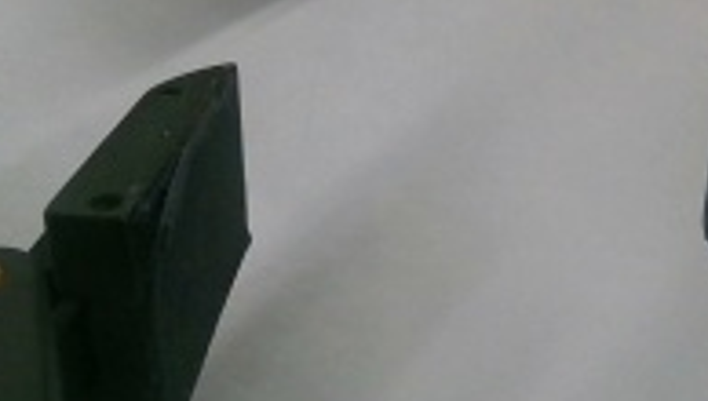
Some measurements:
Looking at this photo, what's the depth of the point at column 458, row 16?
17.5cm

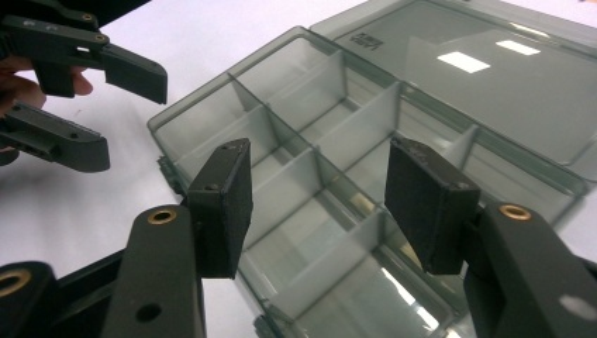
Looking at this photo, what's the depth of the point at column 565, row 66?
20.4cm

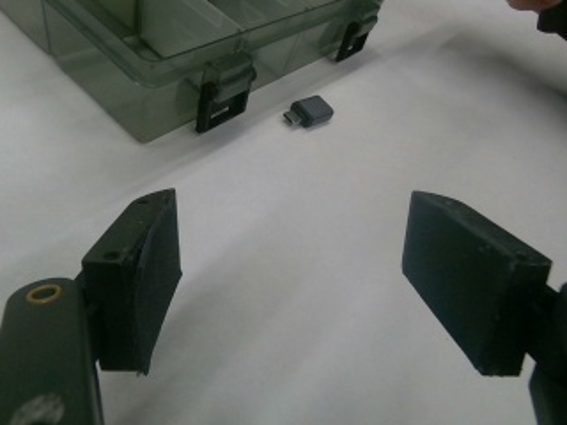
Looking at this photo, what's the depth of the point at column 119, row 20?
18.0cm

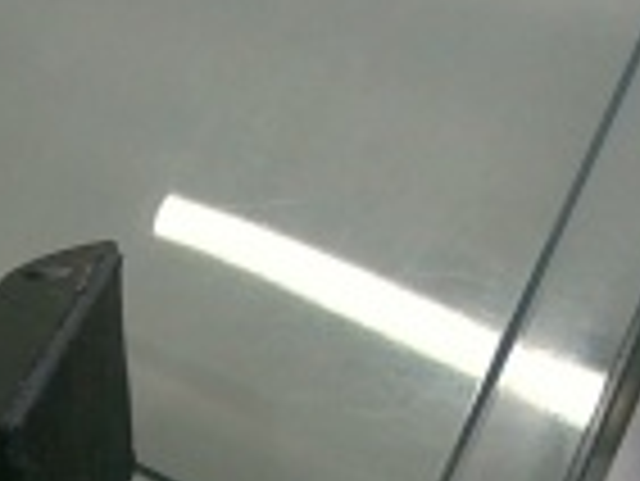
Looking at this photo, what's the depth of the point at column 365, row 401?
12.2cm

